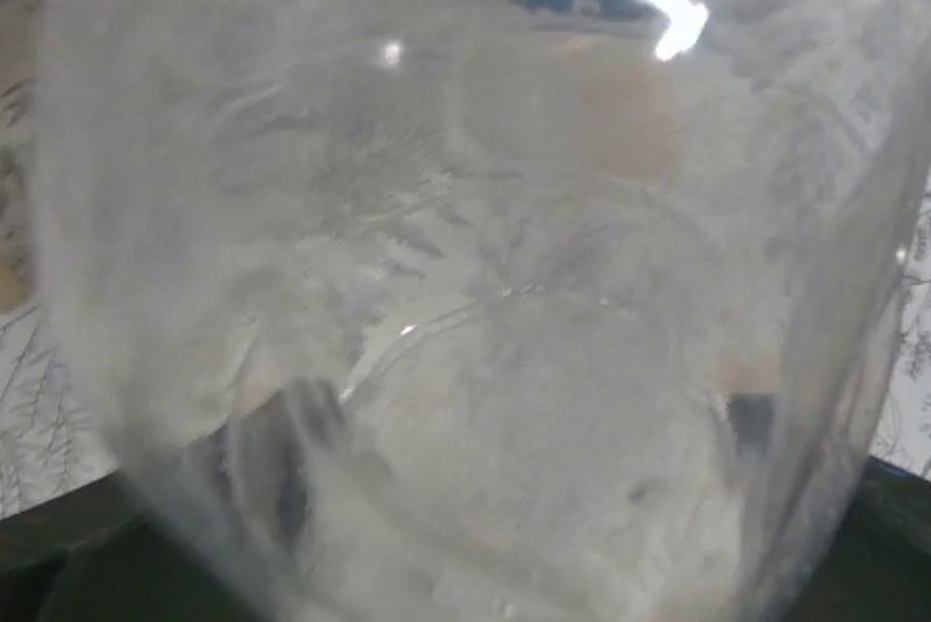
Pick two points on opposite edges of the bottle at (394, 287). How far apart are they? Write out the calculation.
True size ≈ 35.1 cm
Edges: (42, 287), (898, 287)
Size in the image = 898 − 42 = 856 px
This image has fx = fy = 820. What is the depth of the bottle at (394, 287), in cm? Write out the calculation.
Distance from the camera = focal length × true size / size in the image = 820 × 35.1 / 856 = 33.6 cm
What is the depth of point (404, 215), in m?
0.301
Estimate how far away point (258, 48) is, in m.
0.325
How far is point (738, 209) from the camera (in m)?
0.339
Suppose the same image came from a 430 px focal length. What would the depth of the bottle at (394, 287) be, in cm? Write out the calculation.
Distance from the camera = focal length × true size / size in the image = 430 × 35.1 / 856 = 17.6 cm
